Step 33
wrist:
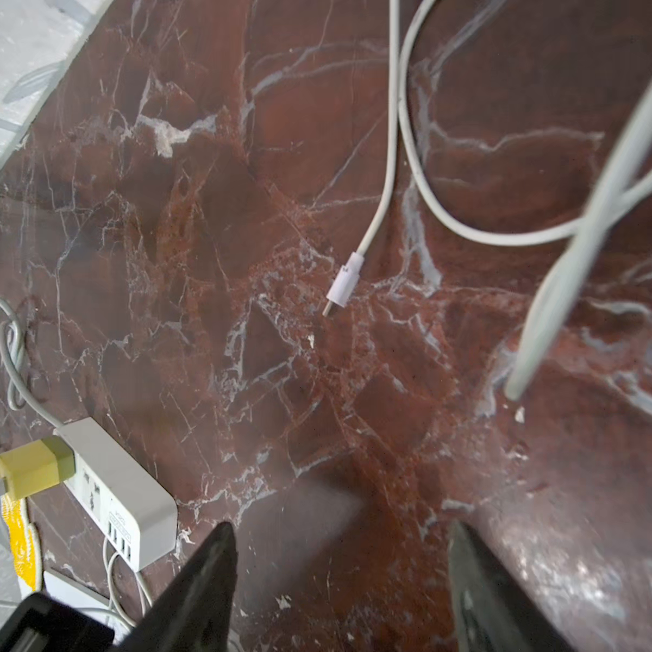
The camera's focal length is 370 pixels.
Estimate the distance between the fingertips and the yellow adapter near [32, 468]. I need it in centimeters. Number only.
33.5
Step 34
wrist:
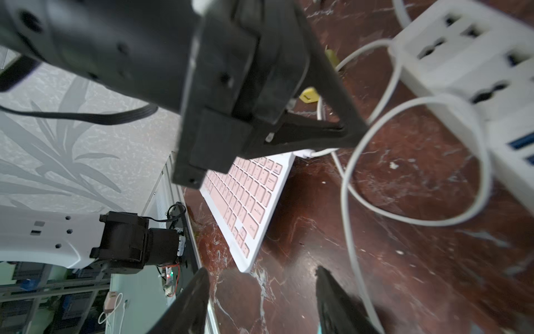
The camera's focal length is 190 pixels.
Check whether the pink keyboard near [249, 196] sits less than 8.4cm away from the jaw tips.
no
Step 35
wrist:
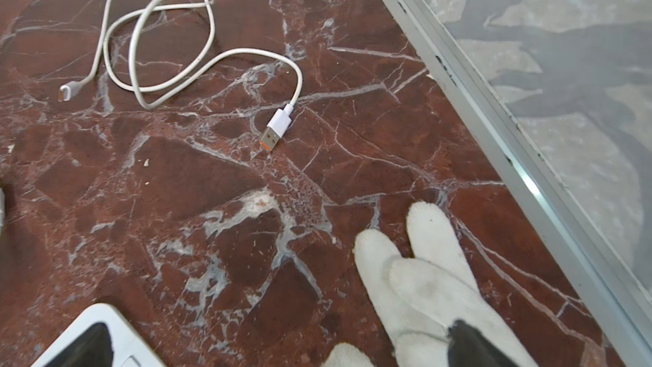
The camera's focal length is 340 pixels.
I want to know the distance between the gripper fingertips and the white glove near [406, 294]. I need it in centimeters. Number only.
12.3
